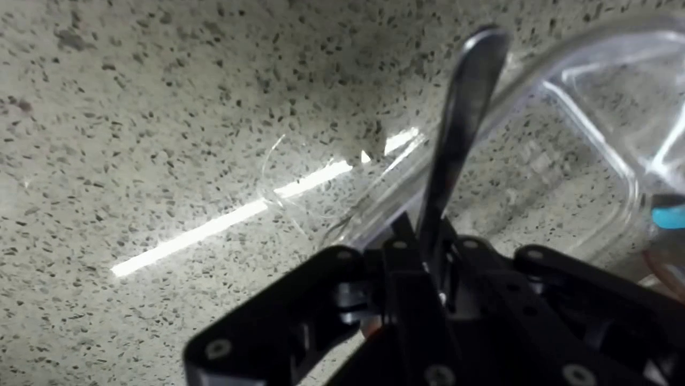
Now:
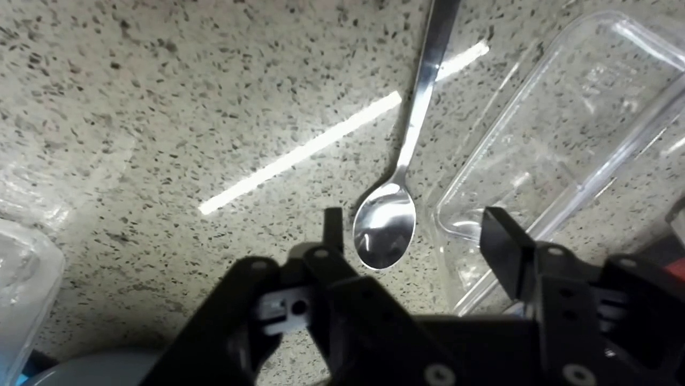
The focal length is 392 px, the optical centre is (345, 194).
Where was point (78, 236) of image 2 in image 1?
out of view
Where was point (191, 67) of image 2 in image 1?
[49, 129]
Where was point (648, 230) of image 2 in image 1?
hidden
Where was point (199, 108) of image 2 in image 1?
[57, 173]
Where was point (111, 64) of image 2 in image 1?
out of view
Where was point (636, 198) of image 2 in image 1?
hidden
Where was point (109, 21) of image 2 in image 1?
out of view
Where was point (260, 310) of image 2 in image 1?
on the gripper
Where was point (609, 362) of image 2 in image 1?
on the gripper
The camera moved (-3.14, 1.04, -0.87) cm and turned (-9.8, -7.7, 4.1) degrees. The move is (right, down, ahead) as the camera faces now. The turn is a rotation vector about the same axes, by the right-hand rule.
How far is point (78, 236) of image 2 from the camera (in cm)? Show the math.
Same point in image 1: out of view, so can't triangulate
Depth by eye ≈ 22.9 cm
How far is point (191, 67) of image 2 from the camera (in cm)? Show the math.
Same point in image 1: (49, 129)
Lens distortion: small
With the camera's turn undone = (49, 129) rotated by (9.8, 7.7, -4.1) degrees = (110, 85)
Parallax in x = 110 − 191 = -81 px
Pixels from centre = 110 − 345 = -235 px
Depth = (focal length × move right − pixels from centre × move ahead) / parallax = (392 × (-3.14) − (-235) × (-0.87)) / (-81) = (-1230.88 − 204.45) / (-81) = -1435.33 / (-81) = 17.7 cm
